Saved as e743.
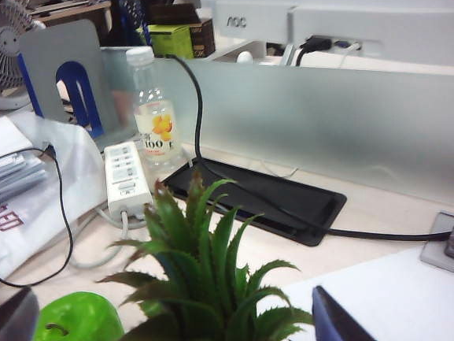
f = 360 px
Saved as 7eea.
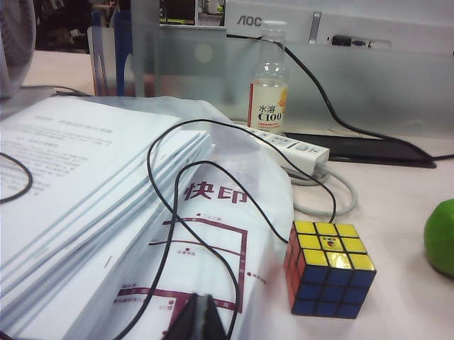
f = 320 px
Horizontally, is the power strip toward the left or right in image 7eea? Right.
